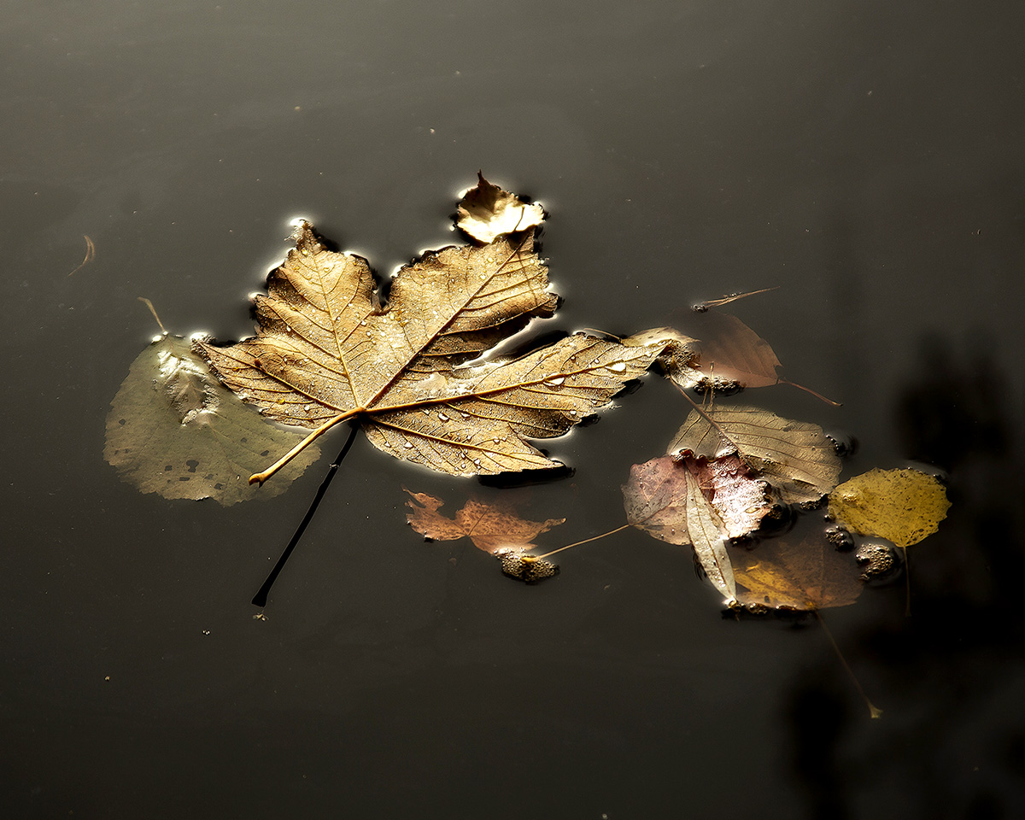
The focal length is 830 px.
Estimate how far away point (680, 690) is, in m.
0.23
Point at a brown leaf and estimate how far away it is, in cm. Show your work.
Pixel: (424, 358)
Edge pixels: (198, 345), (632, 378)
Span in the image = sqrt((632 - 198)**2 + (378 - 345)**2) = 435 px
Real span ~ 12.9 cm
Depth = focal length * real span / span in the image = 830 * 12.9 / 435 = 24.6 cm
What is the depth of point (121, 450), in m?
0.25
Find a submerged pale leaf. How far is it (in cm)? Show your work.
Pixel: (190, 431)
Edge pixels: (118, 390), (288, 483)
Span in the image = sqrt((288 - 118)**2 + (483 - 390)**2) = 194 px
Real span ~ 5.8 cm
Depth = focal length * real span / span in the image = 830 * 5.8 / 194 = 24.8 cm
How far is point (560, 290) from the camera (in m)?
0.27
